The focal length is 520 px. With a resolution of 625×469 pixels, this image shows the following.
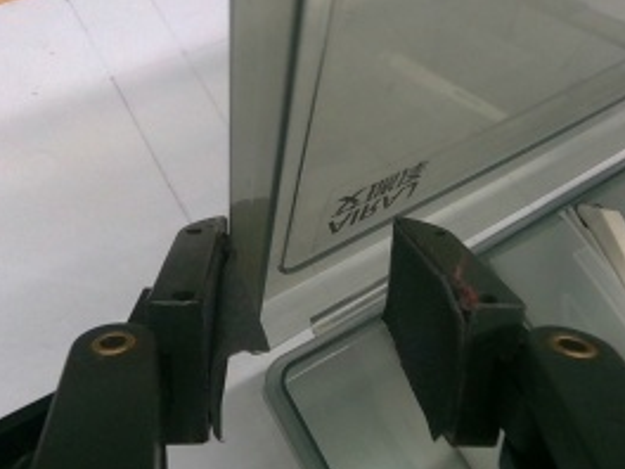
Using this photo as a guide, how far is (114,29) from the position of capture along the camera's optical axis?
20.0cm

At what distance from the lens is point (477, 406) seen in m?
0.078

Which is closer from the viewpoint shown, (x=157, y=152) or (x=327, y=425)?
(x=327, y=425)

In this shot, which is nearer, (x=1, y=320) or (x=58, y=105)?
(x=1, y=320)

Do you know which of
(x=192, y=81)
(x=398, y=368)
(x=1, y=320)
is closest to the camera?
(x=1, y=320)

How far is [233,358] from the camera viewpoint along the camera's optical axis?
16.3 cm

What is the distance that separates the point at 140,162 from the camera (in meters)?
0.181

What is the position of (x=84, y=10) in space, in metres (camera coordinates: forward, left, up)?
(0.200, 0.093, 0.091)

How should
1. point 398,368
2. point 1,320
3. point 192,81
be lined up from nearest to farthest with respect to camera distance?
1. point 1,320
2. point 398,368
3. point 192,81

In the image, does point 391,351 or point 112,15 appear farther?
point 112,15

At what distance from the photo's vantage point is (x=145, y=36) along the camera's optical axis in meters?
0.202

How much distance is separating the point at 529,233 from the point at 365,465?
0.289 feet

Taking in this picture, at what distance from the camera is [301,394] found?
0.163m

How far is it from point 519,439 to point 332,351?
0.330 feet

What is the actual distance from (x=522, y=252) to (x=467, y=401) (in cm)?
11.1

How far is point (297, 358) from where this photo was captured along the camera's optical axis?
16.6cm

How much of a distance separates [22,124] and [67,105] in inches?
0.68

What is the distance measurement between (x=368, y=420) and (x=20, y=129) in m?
0.157

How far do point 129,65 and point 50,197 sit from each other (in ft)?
0.205

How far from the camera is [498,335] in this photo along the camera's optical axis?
2.97 inches

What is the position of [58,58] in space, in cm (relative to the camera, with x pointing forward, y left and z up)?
(18.9, 9.8, 6.8)

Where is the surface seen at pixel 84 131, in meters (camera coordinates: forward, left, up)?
(0.181, 0.084, 0.038)

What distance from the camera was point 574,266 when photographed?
0.162 metres
